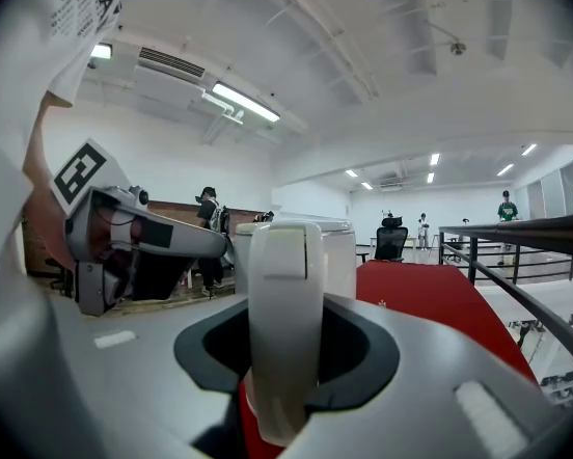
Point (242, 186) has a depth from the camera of 336.0 cm.
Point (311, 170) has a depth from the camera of 299.1 cm.
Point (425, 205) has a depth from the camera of 425.4 cm.
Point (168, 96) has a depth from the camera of 130.7 cm.
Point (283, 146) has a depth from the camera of 347.8 cm.
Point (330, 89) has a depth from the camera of 194.1 cm.
